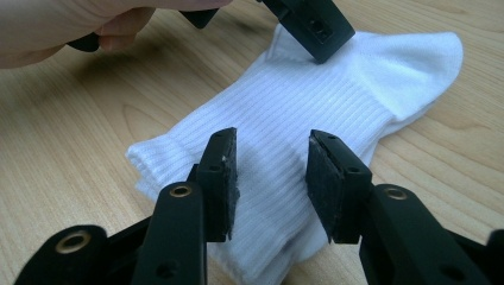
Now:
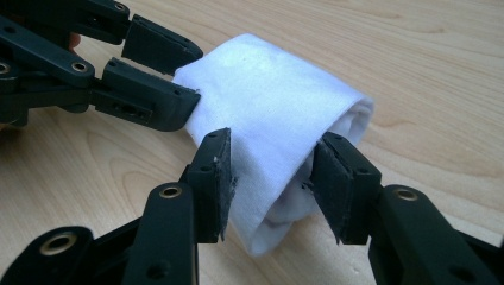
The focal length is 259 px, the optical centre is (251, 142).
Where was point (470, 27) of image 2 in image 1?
out of view
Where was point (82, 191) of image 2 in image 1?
[120, 170]
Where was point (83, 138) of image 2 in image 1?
[119, 111]
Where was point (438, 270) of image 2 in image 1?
on the gripper
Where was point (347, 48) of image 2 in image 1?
hidden
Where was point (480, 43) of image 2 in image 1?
out of view
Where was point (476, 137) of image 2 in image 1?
out of view
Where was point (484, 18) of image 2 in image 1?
out of view
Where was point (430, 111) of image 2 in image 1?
out of view
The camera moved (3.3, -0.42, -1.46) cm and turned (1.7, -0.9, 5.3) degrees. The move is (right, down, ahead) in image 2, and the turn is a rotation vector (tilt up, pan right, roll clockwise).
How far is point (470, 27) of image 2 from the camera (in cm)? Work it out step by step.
Match in image 1: out of view, so can't triangulate
Depth ~ 19.0 cm
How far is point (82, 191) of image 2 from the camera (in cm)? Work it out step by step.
Match in image 1: (120, 170)
Lens distortion: small
Corrected for the turn = (120, 170) rotated by (-1.7, 0.9, -5.3) degrees = (128, 189)
Parallax in x = 128 - 82 = 46 px
Pixels from centre = 128 - 251 = -123 px
Depth = (focal length * move right - pixels from centre * move ahead) / parallax = (259 * 3.3 - (-123) * (-1.46)) / 46 = (854.7 - 179.58) / 46 = 675.12 / 46 = 14.7 cm
